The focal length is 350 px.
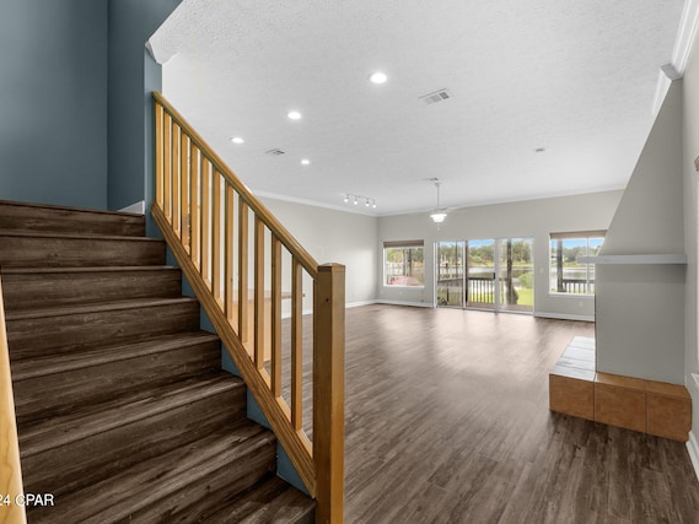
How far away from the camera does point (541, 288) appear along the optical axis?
800 cm

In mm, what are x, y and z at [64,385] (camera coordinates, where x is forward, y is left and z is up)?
(1473, 1172, -511)

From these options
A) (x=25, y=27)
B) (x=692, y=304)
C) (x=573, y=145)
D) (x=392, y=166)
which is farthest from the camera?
(x=392, y=166)

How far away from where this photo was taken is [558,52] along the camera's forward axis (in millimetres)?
2595

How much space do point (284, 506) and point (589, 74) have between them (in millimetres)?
3746

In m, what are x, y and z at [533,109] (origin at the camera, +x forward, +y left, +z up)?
(3.55, -1.91, 1.57)

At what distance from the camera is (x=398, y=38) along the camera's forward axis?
2.50 m

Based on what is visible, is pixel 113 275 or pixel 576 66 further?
pixel 576 66

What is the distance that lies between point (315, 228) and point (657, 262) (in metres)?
7.20

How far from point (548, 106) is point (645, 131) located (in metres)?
1.65

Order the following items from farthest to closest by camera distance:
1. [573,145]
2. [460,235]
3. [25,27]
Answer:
[460,235]
[573,145]
[25,27]

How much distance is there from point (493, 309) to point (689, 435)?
6.69m

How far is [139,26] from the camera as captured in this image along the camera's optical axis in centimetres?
283

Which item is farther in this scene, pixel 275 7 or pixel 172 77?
pixel 172 77

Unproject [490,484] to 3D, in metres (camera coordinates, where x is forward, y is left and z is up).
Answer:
(2.05, -0.84, -1.32)

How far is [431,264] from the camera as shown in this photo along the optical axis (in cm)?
992

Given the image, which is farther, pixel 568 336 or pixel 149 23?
pixel 568 336

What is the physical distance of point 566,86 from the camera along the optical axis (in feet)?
10.1

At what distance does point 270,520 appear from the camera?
4.49 feet

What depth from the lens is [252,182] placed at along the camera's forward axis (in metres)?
6.93

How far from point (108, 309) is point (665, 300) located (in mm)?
3816

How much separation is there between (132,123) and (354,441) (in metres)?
3.04

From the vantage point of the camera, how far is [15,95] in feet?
9.23
